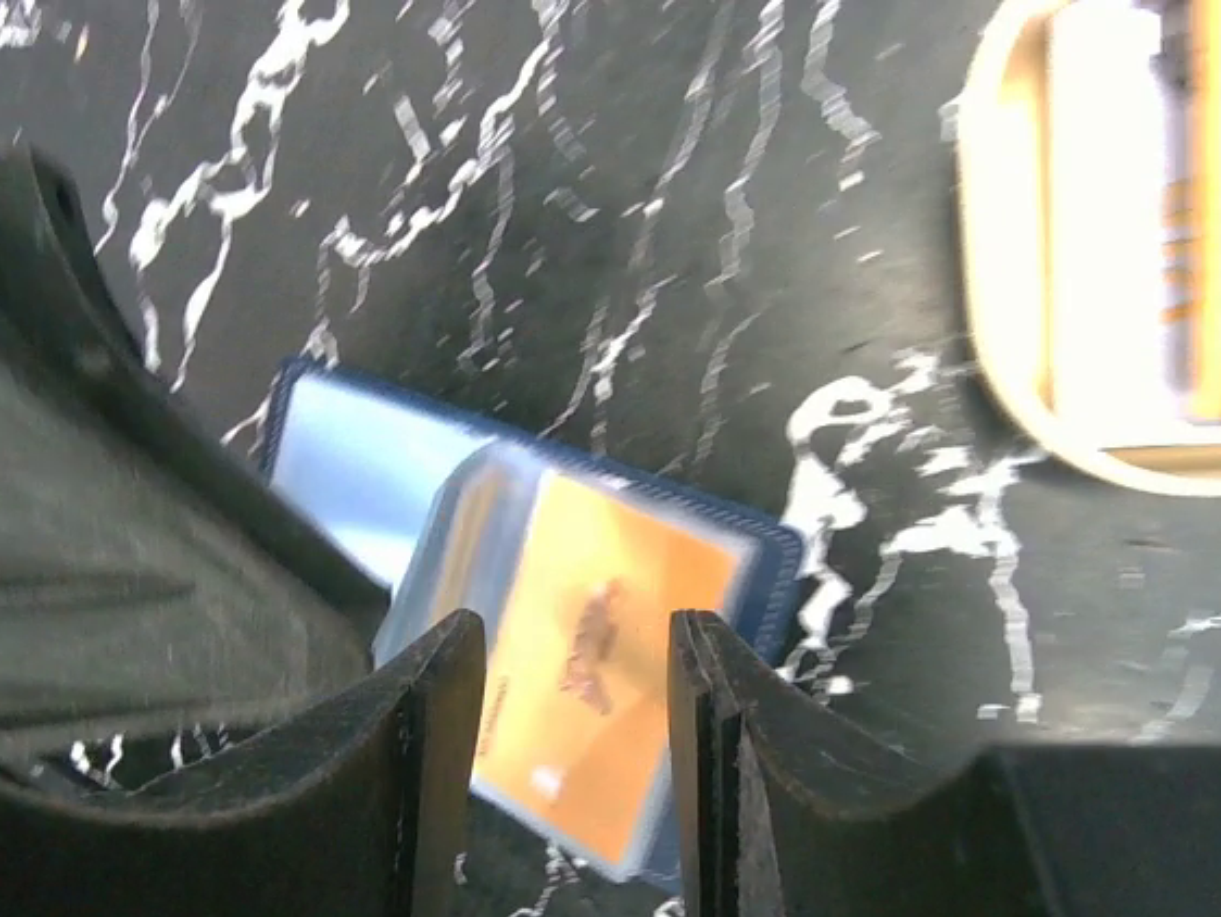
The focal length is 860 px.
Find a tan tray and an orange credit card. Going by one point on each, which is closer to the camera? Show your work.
Tan tray: at (1006, 337), depth ≈ 16.6 cm
Orange credit card: at (572, 733), depth ≈ 21.5 cm
Compare the depths: 16.6 < 21.5
Closer: tan tray
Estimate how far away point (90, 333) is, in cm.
16.7
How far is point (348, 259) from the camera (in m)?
0.242
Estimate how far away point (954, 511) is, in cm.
19.8
